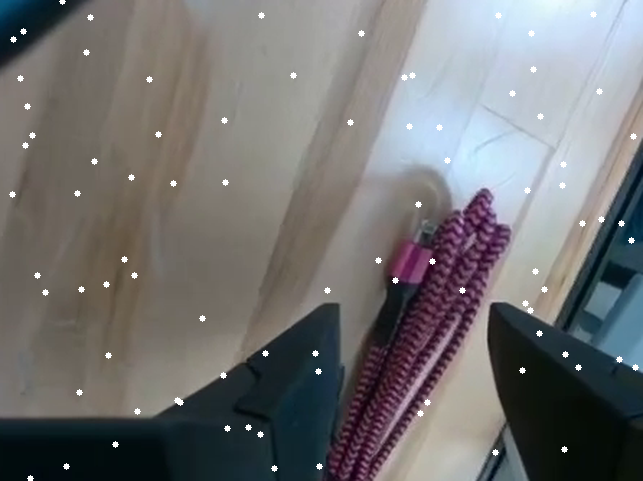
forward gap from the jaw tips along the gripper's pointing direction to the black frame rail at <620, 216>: 104mm
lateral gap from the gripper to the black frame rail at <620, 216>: 99mm to the right
